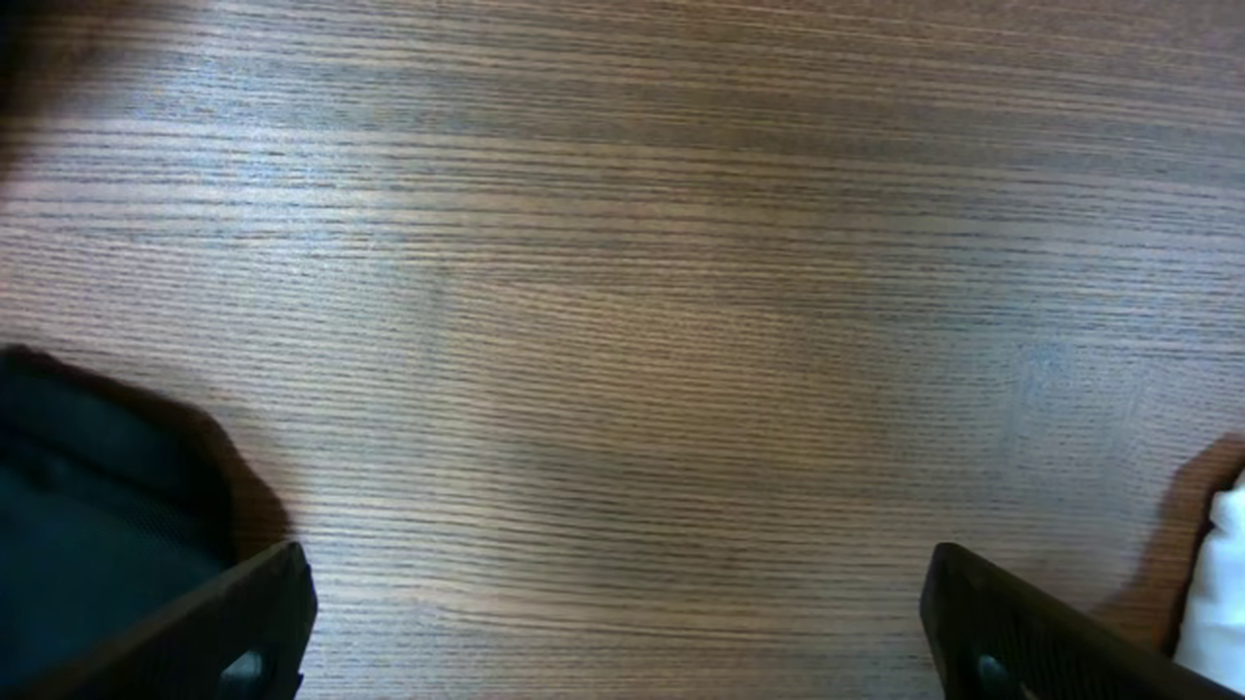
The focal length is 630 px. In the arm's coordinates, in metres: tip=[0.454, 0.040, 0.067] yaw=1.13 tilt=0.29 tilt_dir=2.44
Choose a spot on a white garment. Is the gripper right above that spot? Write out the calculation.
White garment: pixel (1212, 629)
Going straight down, the gripper lands at: (600, 426)
Error right in the picture ≈ 0.190 m
Error up in the picture ≈ -0.067 m
Picture right, in the arm's axes = (cos(yaw), sin(yaw)) = (cos(1.13), sin(1.13)) = (0.427, 0.904)
Picture up, in the arm's axes = (-sin(yaw), cos(yaw)) = (-0.904, 0.427)
Move = error right × picture right + error up × picture up = 0.190 × (0.427, 0.904) + (-0.067) × (-0.904, 0.427) = (0.142, 0.143) m
New position = tip + move = (0.454, 0.040) + (0.142, 0.143) = (0.596, 0.183) m
Length of the move = √(0.142² + 0.143²) = 0.202 m
Lined up (within 0.02 m)? 0.202 ≥ 0.02, so no
